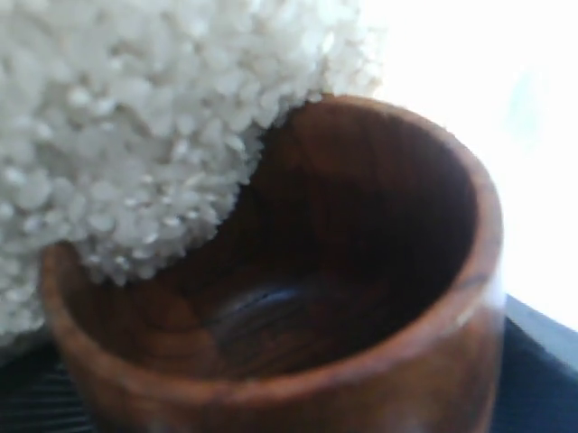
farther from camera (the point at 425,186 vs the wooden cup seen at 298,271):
wooden cup seen at 298,271
